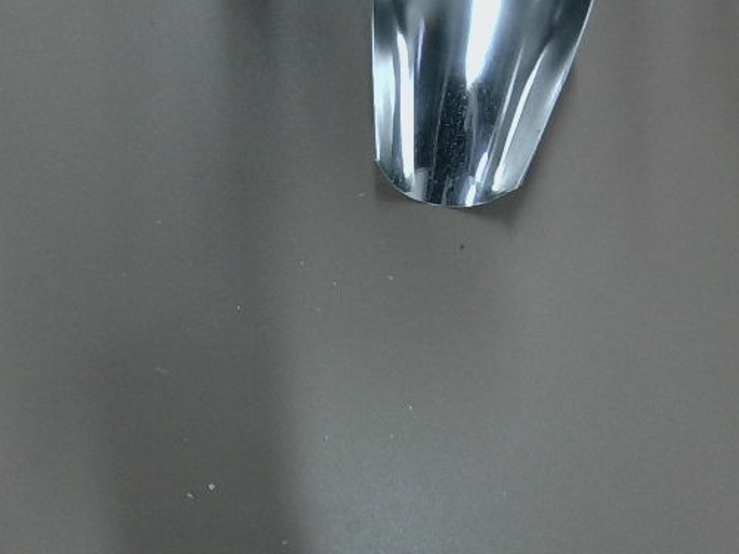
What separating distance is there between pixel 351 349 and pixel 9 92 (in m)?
0.208

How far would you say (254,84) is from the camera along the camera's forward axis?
0.331 metres

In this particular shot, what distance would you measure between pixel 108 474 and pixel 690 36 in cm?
35.7

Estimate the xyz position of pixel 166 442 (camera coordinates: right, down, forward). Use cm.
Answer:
(-9.8, 8.0, 33.3)

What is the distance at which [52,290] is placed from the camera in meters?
0.330

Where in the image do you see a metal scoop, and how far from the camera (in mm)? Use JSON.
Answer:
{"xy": [482, 45], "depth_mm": 311}

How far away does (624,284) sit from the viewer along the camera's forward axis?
0.336m

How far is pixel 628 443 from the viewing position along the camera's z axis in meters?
0.337

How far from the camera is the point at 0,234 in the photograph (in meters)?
0.330

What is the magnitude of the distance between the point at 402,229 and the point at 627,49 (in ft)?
0.468

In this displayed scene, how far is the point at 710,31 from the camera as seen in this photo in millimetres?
336

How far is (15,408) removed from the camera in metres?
0.331

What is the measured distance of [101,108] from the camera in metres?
0.330

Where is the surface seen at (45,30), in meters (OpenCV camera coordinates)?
(-0.158, -0.120, 0.329)

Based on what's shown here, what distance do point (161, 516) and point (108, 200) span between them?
0.155 meters
